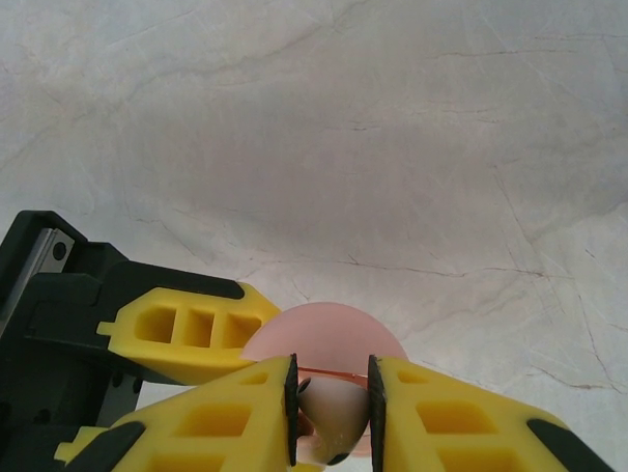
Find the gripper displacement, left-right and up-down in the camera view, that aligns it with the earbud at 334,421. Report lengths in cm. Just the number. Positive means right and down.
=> [0.0, 0.5]
